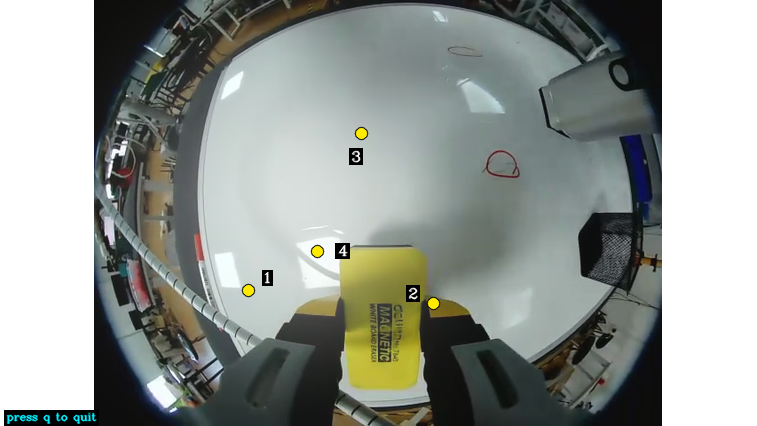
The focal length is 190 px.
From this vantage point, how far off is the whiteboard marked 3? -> Maybe 151 millimetres.
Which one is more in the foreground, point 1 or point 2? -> Point 2 sits closer.
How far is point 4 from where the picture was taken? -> Roughly 152 millimetres from the viewpoint.
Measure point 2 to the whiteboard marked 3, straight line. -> Just about 141 millimetres.
